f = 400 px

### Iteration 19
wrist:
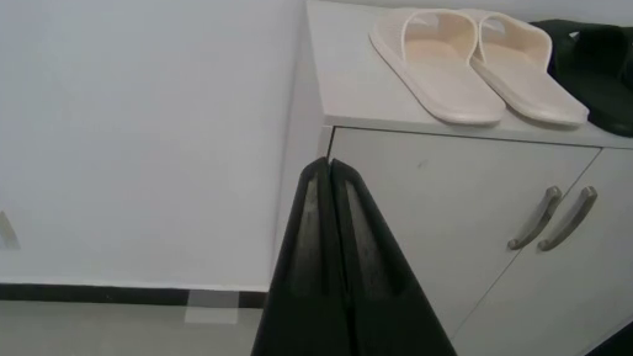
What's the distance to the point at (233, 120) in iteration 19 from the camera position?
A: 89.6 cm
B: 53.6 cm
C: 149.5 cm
B

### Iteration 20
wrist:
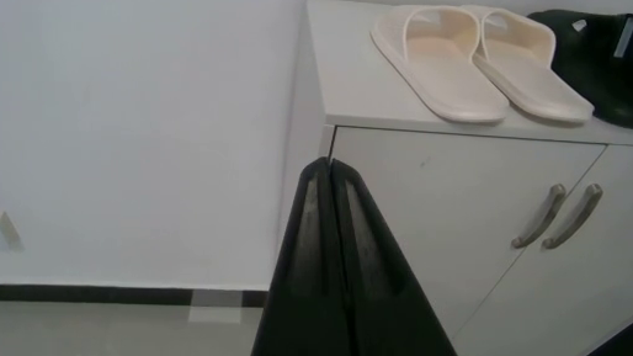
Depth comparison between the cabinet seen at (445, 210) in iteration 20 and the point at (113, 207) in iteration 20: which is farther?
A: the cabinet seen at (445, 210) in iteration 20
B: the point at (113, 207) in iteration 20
B
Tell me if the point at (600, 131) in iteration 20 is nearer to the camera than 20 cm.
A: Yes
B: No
B

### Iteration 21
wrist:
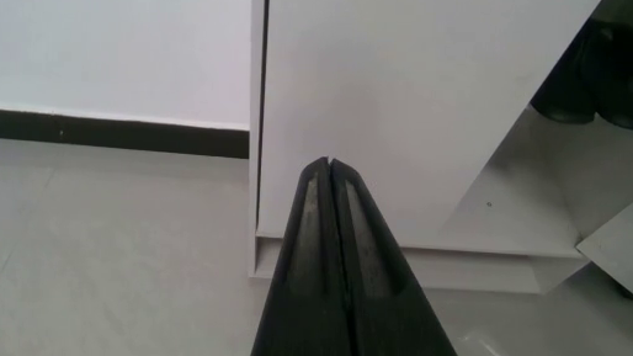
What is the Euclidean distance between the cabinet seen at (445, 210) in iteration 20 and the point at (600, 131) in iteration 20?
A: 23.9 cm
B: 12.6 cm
B
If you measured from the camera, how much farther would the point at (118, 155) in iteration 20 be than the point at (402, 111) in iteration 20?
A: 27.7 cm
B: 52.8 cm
A
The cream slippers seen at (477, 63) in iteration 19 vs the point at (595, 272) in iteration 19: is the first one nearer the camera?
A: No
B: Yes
B
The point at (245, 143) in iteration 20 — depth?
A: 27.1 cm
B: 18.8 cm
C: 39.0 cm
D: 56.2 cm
D
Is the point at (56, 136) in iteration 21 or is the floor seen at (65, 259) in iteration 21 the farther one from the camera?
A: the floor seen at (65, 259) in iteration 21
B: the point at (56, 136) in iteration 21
B
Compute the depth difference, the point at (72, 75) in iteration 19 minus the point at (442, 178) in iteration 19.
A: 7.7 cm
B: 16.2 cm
B
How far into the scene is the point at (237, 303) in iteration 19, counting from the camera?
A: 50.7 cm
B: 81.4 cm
B
